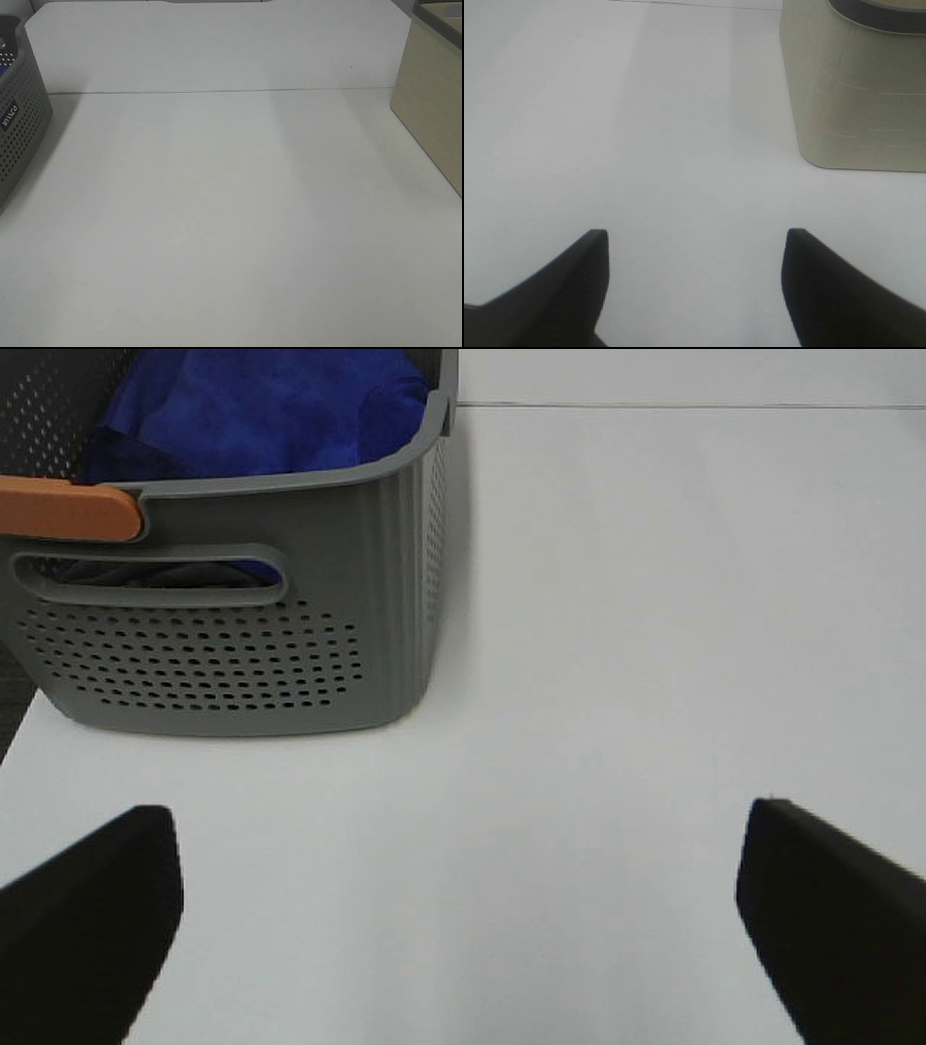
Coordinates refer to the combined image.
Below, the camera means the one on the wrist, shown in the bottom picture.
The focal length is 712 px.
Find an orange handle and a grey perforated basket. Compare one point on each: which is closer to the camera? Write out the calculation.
Orange handle: at (65, 509), depth: about 28.2 cm
Grey perforated basket: at (244, 663), depth: about 36.6 cm
Depths: 28.2 < 36.6
Answer: orange handle
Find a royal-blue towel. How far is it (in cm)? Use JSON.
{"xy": [268, 408], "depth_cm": 49.3}
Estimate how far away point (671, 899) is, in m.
0.365
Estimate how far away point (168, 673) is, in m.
0.372
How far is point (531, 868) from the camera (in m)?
0.375
